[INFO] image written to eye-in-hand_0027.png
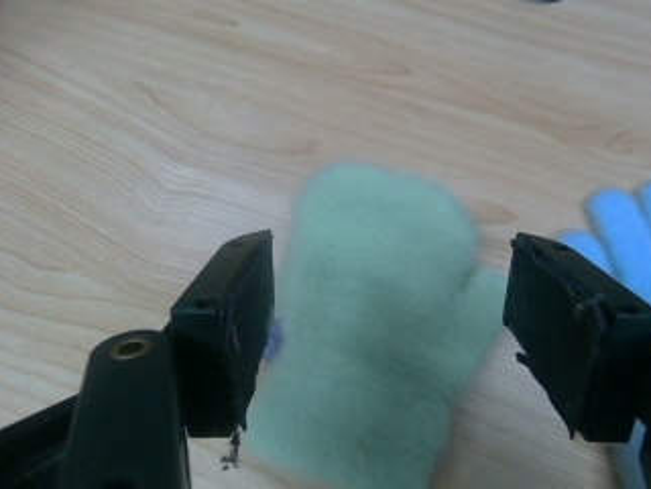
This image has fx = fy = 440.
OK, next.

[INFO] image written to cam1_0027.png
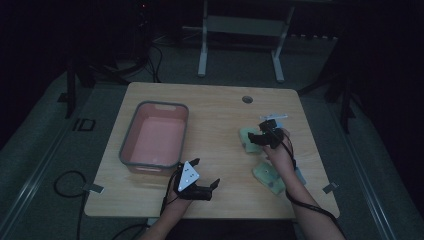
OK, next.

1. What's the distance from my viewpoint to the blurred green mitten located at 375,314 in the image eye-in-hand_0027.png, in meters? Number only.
0.140
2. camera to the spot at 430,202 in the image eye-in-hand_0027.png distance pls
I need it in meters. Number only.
0.159
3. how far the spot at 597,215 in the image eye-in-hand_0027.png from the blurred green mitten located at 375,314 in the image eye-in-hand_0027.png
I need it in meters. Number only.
0.108
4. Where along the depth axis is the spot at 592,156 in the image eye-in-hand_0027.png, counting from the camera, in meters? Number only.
0.195
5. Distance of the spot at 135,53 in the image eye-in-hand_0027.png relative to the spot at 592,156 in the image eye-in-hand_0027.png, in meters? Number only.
0.232
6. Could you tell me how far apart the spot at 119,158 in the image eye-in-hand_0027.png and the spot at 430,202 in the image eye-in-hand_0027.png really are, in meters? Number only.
0.141
